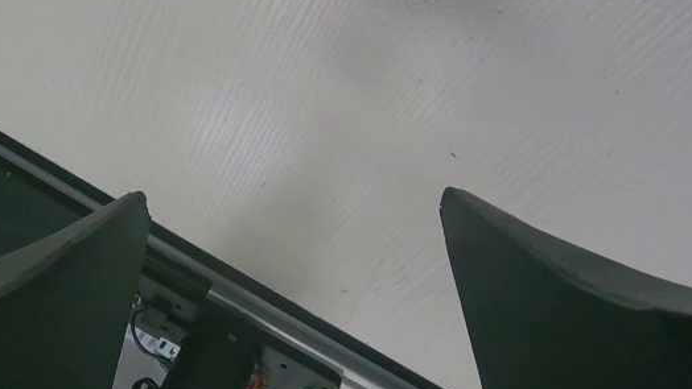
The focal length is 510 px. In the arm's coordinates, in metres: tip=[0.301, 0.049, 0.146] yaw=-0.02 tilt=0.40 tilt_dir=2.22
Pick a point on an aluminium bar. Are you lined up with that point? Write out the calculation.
Aluminium bar: at (309, 343)
Spot straight below the gripper: (358, 31)
Gap right in the image ≈ -0.024 m
Gap up in the image ≈ -0.268 m
Image right, in the arm's axes = (cos(yaw), sin(yaw)) = (cos(-0.02), sin(-0.02)) = (1.000, -0.020)
Image up, in the arm's axes = (-sin(yaw), cos(yaw)) = (0.020, 1.000)
Move = gap right × image right + gap up × image up = -0.024 × (1.000, -0.020) + (-0.268) × (0.020, 1.000) = (-0.029, -0.268) m
Target = tip + move = (0.301, 0.049) + (-0.029, -0.268) = (0.272, -0.219) m
Length of the move = √((-0.029)² + (-0.268)²) = 0.270 m
Lined up (within 0.02 m)? 0.270 ≥ 0.02, so no
